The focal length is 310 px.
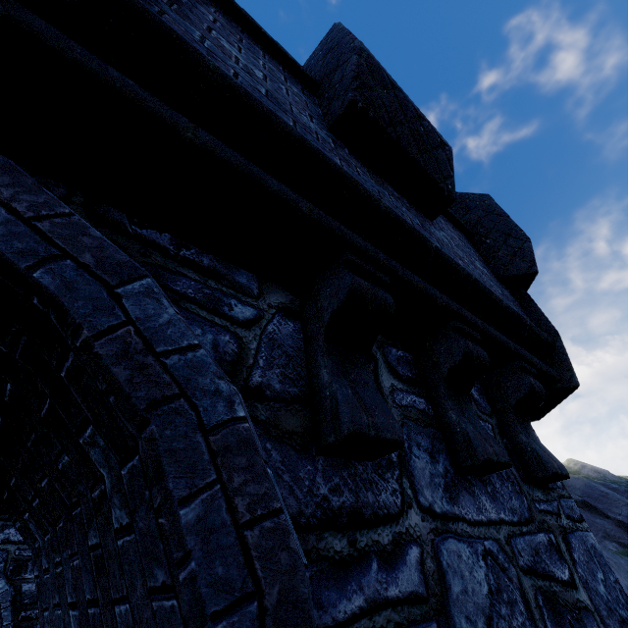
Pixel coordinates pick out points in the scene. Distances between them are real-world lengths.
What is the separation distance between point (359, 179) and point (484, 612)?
2299mm

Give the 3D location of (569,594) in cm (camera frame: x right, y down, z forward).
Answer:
(145, 159, 178)

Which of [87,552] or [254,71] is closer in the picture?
[87,552]

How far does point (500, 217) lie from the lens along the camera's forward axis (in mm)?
4492

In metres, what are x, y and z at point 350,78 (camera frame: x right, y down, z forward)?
(0.27, -1.72, 2.30)

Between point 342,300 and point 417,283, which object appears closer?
point 342,300

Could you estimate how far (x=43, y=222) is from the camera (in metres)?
0.92

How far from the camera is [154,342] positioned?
93 cm

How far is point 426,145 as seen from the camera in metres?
2.76

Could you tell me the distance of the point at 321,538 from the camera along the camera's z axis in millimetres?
1017

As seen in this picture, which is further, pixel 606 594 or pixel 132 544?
pixel 606 594

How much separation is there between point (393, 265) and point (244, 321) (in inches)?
34.8

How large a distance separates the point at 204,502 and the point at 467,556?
4.30ft

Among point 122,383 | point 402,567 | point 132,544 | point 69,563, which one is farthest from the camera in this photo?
point 69,563

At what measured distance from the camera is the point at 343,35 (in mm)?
2787

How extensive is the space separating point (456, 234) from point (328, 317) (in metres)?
3.02

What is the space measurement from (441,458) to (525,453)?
1.11 m

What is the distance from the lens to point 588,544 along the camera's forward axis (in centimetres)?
233

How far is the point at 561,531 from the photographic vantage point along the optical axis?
217cm

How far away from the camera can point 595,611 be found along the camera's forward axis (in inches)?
72.9

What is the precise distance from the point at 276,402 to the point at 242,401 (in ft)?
0.66

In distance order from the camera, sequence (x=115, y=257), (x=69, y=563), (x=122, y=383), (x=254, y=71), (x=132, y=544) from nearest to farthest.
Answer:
(x=122, y=383) → (x=132, y=544) → (x=115, y=257) → (x=69, y=563) → (x=254, y=71)

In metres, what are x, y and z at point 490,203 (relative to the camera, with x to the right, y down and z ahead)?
(2.65, -1.66, 4.73)
